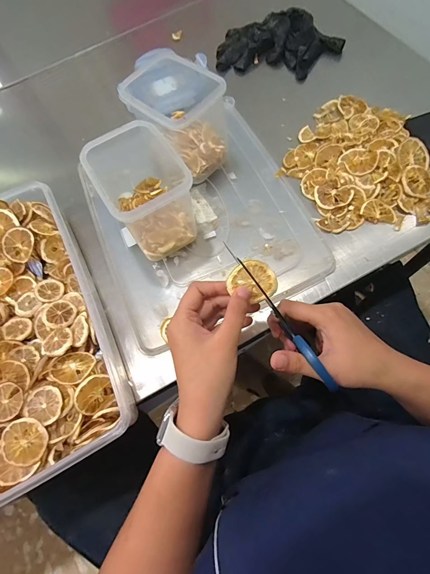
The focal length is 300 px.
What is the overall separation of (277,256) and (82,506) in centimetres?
45.3

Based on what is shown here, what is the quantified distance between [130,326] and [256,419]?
0.273m

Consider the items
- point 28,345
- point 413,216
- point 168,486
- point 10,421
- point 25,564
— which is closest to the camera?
point 168,486

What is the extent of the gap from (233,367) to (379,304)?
0.331 m

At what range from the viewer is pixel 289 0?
59.3 centimetres

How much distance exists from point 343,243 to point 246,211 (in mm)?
142

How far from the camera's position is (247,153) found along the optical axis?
0.473 m

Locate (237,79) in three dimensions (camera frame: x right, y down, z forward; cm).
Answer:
(4.2, -38.3, 56.0)

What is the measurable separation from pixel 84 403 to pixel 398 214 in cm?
46.0

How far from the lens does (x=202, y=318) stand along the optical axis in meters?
0.302

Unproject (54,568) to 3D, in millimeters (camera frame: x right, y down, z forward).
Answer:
(-481, 847, 913)

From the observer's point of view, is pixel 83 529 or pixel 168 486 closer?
pixel 168 486

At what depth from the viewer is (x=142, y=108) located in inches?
14.65

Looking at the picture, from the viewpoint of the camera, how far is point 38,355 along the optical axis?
37.3cm

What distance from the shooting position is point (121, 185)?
1.585ft

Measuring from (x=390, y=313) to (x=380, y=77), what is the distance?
18.07 inches

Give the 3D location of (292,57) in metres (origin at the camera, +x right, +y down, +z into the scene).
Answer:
(0.137, -0.406, 0.538)

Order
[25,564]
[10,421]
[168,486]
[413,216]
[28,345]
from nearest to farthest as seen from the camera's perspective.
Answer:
1. [168,486]
2. [10,421]
3. [28,345]
4. [413,216]
5. [25,564]

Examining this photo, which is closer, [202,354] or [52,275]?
[202,354]

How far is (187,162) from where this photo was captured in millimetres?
433

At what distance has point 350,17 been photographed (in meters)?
0.561

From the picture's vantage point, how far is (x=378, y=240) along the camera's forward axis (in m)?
0.409
